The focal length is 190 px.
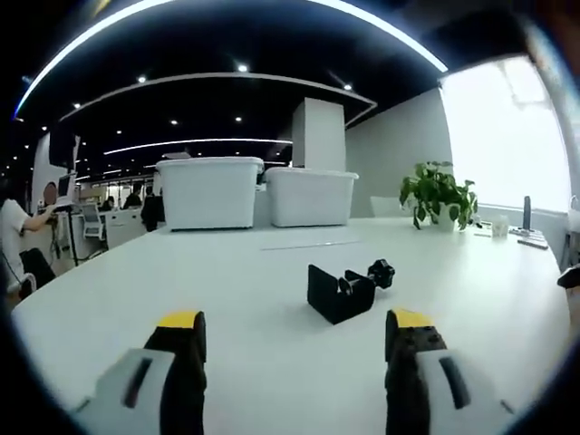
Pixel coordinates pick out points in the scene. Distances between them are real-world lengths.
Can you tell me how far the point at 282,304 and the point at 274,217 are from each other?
2.028 feet

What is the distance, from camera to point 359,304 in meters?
0.177

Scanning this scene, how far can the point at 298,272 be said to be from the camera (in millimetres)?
306

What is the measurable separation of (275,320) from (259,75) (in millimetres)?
3091

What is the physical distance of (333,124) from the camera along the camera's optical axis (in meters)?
2.941

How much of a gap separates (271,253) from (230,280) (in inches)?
6.34

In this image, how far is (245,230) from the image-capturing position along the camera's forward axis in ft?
2.336

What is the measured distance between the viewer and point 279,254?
413mm

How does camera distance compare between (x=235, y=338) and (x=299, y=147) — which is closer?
(x=235, y=338)

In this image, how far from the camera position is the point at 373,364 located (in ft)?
0.340

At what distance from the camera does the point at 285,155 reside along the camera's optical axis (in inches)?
221.19

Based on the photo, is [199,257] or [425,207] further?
[425,207]

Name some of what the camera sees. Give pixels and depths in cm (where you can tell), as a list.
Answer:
- potted plant (442, 193): 64.1 cm
- black fixture (343, 293)
- white desk (227, 289): 23.4 cm

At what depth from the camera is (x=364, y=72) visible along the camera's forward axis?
2206 millimetres

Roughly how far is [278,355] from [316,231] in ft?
1.929

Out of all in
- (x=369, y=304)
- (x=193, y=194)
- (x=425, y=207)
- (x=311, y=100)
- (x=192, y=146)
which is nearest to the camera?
(x=369, y=304)

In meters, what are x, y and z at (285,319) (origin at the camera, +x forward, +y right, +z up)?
(0.174, -0.010, -0.100)

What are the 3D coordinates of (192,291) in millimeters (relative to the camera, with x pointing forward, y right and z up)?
(216, -138, -95)
